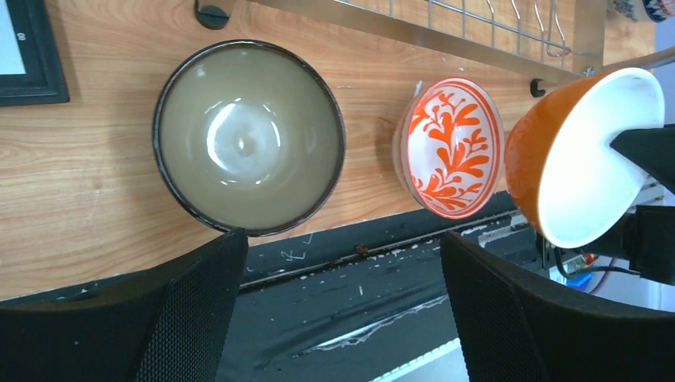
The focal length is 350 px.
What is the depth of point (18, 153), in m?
0.190
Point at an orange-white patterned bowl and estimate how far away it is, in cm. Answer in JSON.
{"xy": [448, 135], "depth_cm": 32.6}
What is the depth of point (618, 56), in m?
0.521
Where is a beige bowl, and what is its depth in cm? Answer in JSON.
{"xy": [249, 127], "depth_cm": 24.3}
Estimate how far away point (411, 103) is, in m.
0.263
